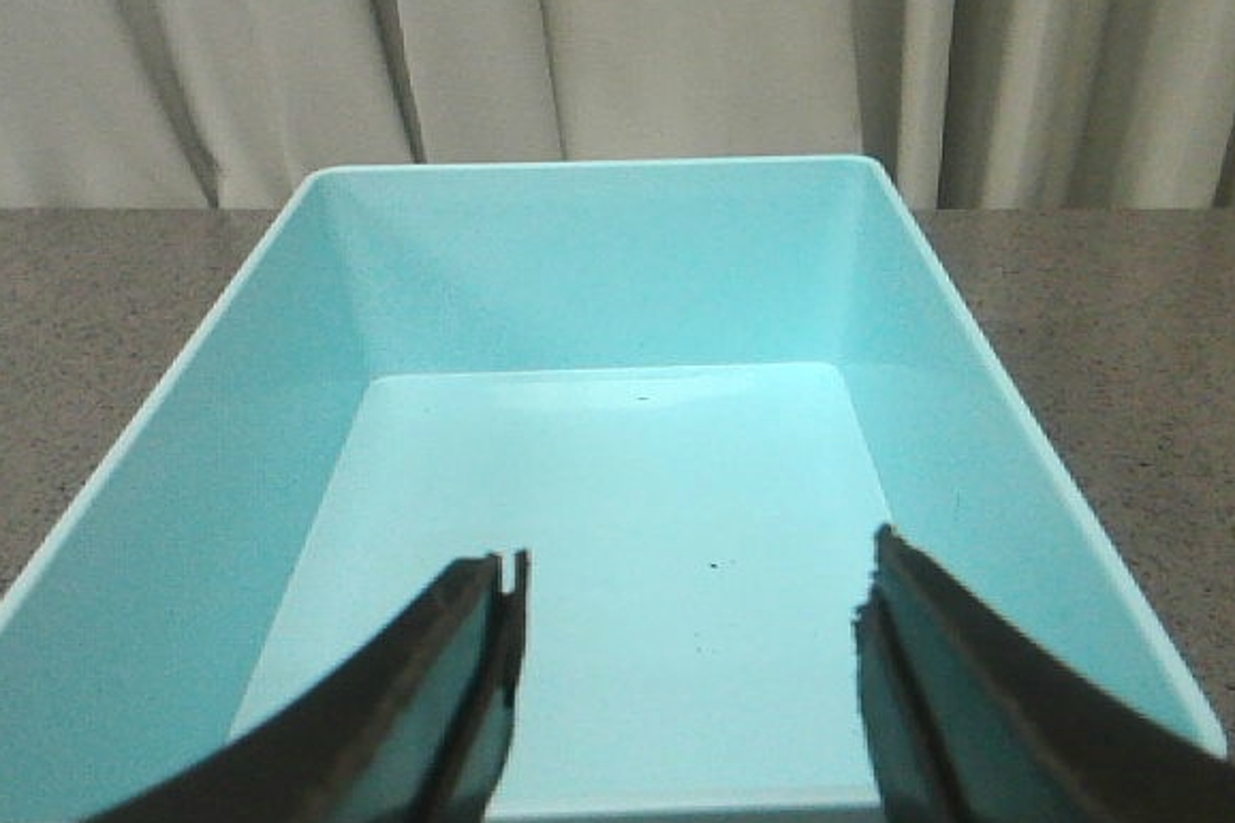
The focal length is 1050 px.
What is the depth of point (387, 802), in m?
0.08
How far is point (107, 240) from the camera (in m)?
0.63
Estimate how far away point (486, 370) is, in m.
0.49
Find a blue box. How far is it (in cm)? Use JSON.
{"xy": [669, 377], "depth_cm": 48.5}
